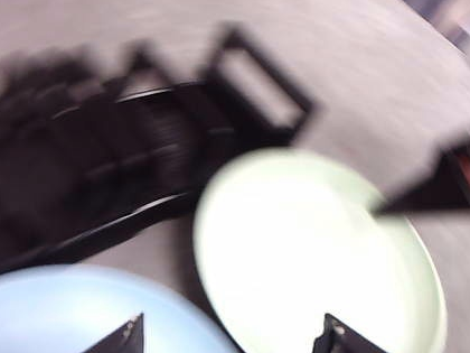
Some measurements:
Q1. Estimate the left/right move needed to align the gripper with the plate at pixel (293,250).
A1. right by 4.8 cm

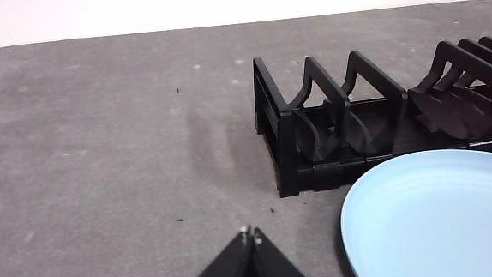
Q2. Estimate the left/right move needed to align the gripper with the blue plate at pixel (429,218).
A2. right by 13.6 cm

